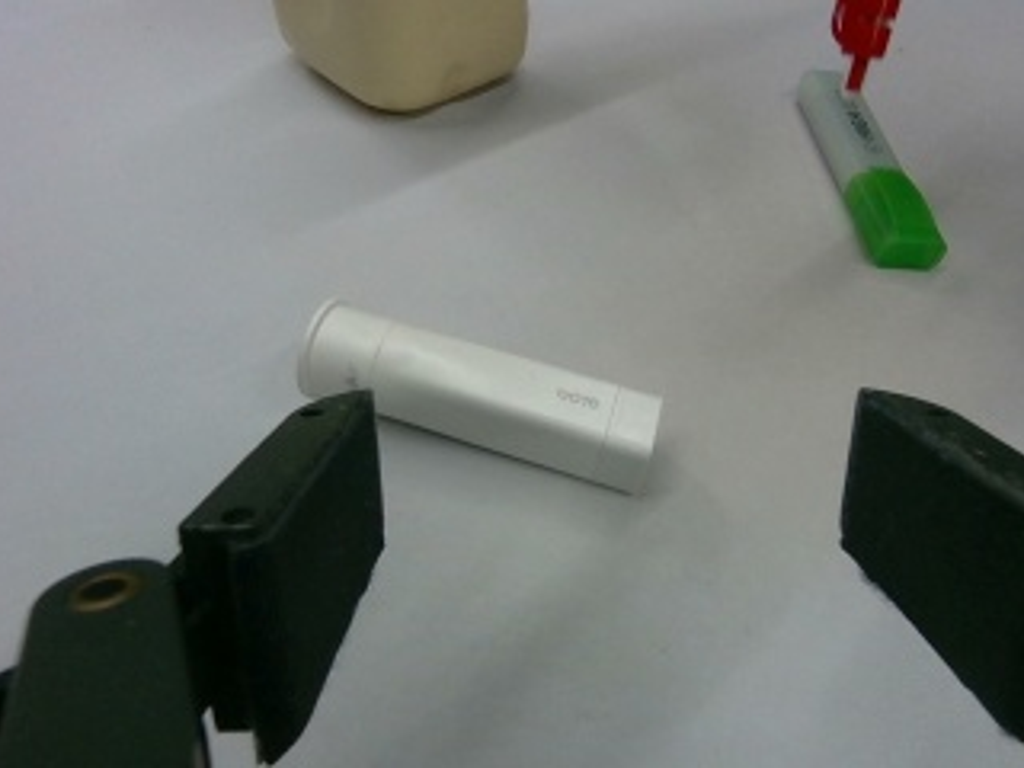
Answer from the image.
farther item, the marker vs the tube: the marker
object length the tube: 9 centimetres
